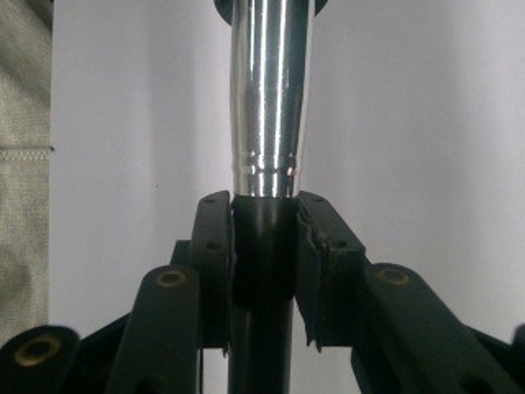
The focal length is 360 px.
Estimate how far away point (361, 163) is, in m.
0.178
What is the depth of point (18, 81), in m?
0.224
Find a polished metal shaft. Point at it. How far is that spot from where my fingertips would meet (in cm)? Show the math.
Where the fingertips would meet: at (257, 217), depth ≈ 11.2 cm
Polished metal shaft: at (271, 22), depth ≈ 8.1 cm
Forward = object depth − fingertip depth = 8.1 − 11.2 = -3.1 cm
Right of the fingertips ≈ 0.1 cm
Down from the fingertips ≈ -4.6 cm
Straight-line distance = √(forward² + right² + down²) = √((-3.1)² + 0.1² + (-4.6)²) = 5.5 cm
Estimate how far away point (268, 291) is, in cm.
9.1
